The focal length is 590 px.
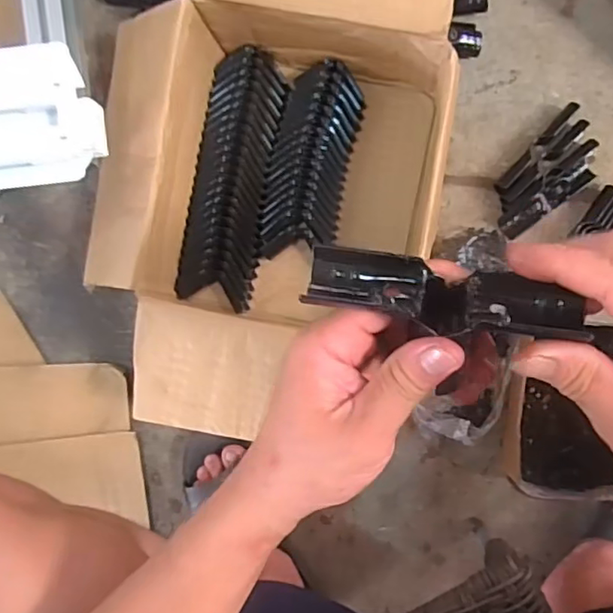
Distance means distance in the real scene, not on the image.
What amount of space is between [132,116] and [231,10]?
0.156 metres

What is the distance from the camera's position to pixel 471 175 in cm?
72.4

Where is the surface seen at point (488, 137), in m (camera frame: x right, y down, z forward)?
(0.230, -0.206, 0.725)

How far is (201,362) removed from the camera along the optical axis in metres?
0.650

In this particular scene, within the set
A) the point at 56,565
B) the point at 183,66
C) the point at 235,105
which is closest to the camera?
the point at 56,565

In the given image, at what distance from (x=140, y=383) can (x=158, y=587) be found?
36.7cm

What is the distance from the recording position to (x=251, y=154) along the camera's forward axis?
28.96 inches

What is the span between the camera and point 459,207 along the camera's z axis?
2.403 feet

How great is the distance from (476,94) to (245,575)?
2.094 feet

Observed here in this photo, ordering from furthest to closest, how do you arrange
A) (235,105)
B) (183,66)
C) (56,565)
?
1. (235,105)
2. (183,66)
3. (56,565)

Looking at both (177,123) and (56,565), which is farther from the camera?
(177,123)

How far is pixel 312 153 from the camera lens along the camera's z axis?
0.724m

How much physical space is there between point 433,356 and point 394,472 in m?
0.478

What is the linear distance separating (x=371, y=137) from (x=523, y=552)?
555 mm

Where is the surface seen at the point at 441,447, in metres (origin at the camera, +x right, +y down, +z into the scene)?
(0.173, 0.180, 0.708)

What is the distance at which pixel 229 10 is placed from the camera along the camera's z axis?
0.680 m

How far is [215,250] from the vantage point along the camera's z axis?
2.427 ft

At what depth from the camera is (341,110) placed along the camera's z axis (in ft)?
2.413

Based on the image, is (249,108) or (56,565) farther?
(249,108)

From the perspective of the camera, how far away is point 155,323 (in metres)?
0.625

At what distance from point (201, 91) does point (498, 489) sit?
23.71 inches

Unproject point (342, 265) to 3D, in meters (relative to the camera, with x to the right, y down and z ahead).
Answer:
(0.019, -0.018, 0.280)
